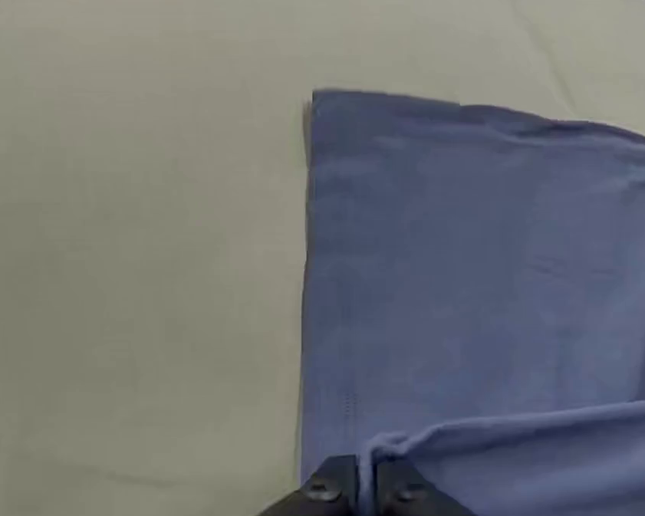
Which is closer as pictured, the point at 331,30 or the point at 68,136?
the point at 68,136

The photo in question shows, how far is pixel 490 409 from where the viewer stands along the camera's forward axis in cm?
15.5

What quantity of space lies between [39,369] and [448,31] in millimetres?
429

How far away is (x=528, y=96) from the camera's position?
1.022ft

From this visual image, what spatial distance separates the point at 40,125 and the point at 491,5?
50.0 cm

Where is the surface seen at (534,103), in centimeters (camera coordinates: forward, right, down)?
(30.6, 16.6, -12.5)

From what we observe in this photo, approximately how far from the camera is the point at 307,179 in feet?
0.77

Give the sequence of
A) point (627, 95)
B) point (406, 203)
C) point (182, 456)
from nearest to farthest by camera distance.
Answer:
point (182, 456) < point (406, 203) < point (627, 95)

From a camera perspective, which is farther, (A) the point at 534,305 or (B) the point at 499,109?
(B) the point at 499,109

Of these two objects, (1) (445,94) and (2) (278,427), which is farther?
(1) (445,94)

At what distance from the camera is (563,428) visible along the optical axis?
134mm

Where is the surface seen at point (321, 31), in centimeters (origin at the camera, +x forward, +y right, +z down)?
(36.7, -0.4, -20.7)

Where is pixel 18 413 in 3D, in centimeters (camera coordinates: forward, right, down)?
(15.2, -13.3, 6.5)

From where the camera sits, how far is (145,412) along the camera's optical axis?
15.7 cm

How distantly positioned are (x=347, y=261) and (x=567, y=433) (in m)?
0.12

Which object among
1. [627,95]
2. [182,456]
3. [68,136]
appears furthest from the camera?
[627,95]

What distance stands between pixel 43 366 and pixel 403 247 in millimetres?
176

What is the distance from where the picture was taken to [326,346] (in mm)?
175

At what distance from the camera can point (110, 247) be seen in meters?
0.21

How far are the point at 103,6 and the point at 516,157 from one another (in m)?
0.50

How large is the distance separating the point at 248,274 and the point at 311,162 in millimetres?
78

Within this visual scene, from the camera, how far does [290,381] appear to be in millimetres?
167

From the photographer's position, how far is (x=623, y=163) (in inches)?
9.73
